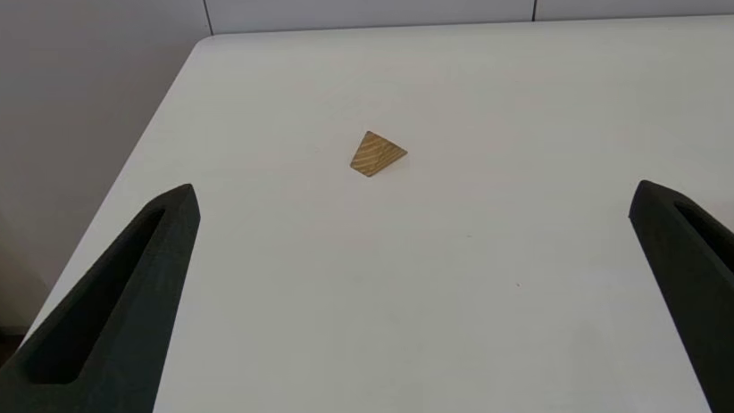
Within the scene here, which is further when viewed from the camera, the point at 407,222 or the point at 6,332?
the point at 6,332

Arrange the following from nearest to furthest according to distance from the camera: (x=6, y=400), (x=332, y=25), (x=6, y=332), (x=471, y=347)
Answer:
(x=6, y=400), (x=471, y=347), (x=332, y=25), (x=6, y=332)

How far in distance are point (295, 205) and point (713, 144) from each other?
0.365 m

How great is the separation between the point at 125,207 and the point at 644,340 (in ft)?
1.290

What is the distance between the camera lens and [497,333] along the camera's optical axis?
0.353 m

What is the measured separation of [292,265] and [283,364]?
8.4cm

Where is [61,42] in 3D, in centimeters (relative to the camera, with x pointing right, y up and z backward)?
(-38.5, 20.7, -73.8)

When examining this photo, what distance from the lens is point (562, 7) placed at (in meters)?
0.701

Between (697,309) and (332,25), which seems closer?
(697,309)

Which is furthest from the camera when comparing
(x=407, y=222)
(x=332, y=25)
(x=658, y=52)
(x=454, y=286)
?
(x=332, y=25)

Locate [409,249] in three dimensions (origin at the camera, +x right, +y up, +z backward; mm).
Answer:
(31, -31, -414)

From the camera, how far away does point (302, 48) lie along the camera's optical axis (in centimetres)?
68.4

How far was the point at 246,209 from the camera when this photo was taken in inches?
18.12

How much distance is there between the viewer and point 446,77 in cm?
61.2

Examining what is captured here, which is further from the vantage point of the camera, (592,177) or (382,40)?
(382,40)

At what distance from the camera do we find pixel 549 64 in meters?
0.622

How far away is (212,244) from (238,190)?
65 millimetres

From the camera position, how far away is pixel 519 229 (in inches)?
16.73

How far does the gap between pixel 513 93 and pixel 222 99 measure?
0.970 ft

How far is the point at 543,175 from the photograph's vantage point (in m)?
0.474

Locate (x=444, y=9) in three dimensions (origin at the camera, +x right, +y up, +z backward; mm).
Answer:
(94, 239, -705)

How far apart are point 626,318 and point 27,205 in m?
0.898

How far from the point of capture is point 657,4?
0.695 meters
